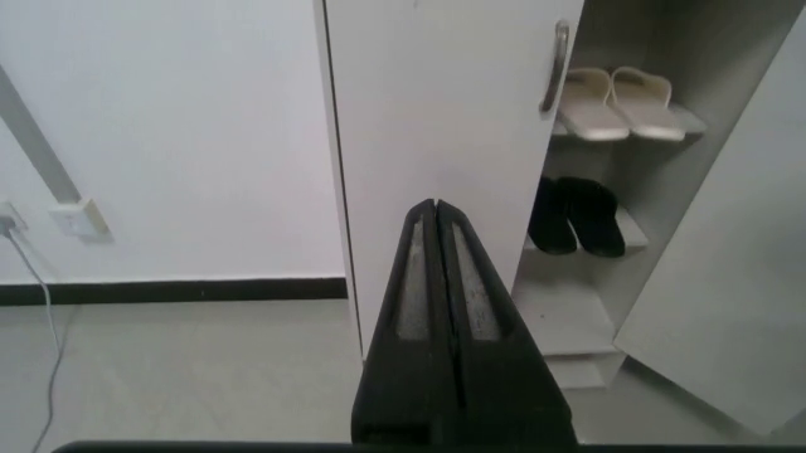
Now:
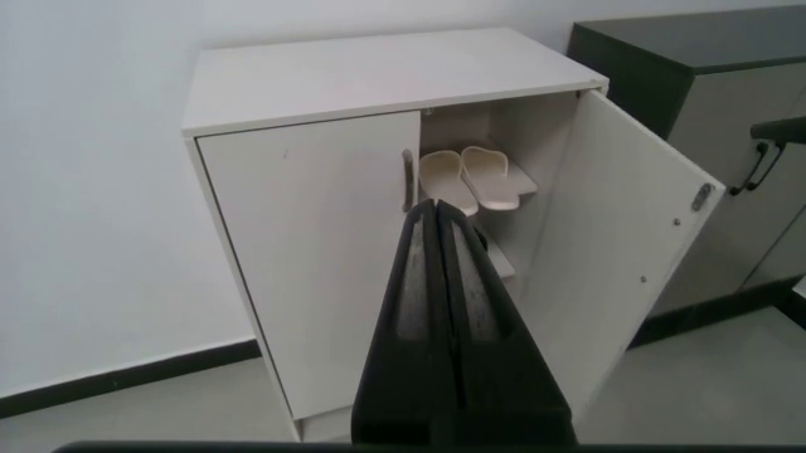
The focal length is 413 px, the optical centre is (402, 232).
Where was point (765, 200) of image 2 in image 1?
out of view
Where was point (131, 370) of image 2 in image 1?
[219, 284]
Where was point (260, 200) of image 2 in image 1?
[384, 57]
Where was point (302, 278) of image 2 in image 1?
[410, 176]
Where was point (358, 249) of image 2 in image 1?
[479, 151]
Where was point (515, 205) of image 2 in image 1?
[681, 136]
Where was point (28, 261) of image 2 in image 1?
[149, 147]
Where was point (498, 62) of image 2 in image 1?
out of view
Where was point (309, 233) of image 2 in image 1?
[428, 115]
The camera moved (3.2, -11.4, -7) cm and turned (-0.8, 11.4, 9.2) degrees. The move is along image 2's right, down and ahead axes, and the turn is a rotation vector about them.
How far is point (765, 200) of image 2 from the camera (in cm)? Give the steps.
In image 1: out of view, so can't triangulate
Depth by eye ~ 73.9 cm
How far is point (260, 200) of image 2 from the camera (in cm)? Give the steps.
In image 1: (384, 57)
Lens distortion: small
Without the rotation = (384, 57) rotated by (0.8, -11.4, -9.2) degrees = (270, 56)
Shift in y = 56 - 200 = -144 px
Pixels from centre = 56 - 232 = -176 px
Depth = (focal length * move down - pixels from centre * move ahead) / shift = (413 * (-11.4) - (-176) * (-7)) / (-144) = (-4708.2 - 1232) / (-144) = -5940.2 / (-144) = 41.3 cm
